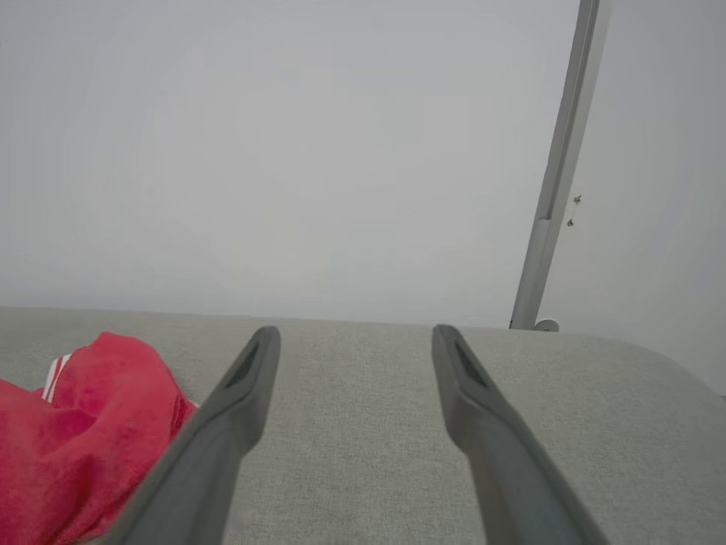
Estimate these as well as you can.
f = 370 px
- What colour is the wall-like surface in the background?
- Pale grey
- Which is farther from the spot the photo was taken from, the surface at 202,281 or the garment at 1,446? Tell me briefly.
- The surface at 202,281 is further.
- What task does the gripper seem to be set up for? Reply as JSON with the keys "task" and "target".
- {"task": "picking up or handling fabric", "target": "red cloth"}
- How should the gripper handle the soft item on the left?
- Pinch a raised fold gently and lift it slowly so the fabric doesn't slip or snag.
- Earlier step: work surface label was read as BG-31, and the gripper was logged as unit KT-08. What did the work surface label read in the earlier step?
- BG-31
